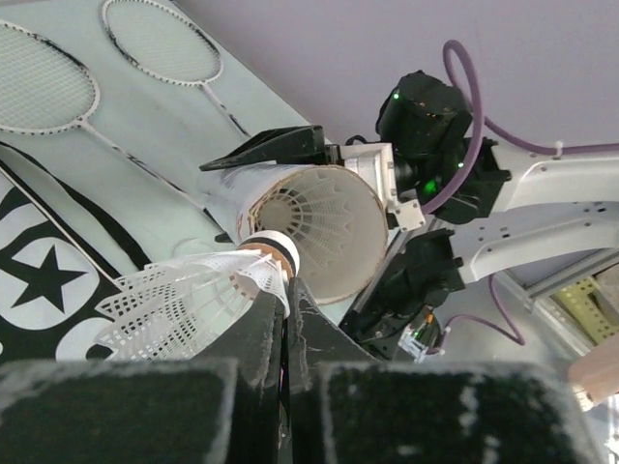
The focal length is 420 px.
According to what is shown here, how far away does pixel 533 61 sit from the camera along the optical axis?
671 millimetres

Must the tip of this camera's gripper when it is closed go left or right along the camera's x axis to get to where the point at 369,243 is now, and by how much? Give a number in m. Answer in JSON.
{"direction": "right", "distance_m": 0.037}

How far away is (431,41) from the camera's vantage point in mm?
723

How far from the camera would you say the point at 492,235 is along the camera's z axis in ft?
1.743

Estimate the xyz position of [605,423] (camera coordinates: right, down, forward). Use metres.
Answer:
(0.537, 0.348, 0.768)

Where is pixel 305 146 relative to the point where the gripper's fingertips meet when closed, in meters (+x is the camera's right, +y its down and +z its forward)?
(0.005, -0.087, 0.186)

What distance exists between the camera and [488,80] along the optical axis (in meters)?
0.715

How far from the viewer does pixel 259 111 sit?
77.6 cm

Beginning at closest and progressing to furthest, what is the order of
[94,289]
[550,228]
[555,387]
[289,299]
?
1. [555,387]
2. [289,299]
3. [94,289]
4. [550,228]

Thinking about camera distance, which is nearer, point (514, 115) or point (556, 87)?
point (556, 87)

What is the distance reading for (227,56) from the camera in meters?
0.826

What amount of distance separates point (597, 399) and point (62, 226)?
88.4 cm

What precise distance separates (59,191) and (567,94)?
75.5 cm

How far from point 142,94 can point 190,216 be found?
9.38 inches

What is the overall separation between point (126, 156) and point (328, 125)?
0.461m

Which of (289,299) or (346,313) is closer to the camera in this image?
(289,299)

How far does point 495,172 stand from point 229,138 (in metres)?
0.437

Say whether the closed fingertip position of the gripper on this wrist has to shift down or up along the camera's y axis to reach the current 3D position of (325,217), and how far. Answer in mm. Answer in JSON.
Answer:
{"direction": "up", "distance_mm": 25}

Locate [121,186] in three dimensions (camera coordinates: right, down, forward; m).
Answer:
(-0.250, -0.061, 0.540)

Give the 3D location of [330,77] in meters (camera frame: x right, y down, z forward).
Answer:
(0.041, -0.312, 0.842)

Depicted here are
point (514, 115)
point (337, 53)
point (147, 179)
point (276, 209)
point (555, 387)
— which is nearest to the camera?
point (555, 387)

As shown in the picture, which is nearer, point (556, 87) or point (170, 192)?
point (170, 192)

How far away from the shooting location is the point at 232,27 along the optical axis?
882 mm

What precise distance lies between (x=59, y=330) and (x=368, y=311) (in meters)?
0.400

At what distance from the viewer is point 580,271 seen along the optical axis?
79.9cm

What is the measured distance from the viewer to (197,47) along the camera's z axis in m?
0.794

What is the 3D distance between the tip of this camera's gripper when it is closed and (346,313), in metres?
0.483
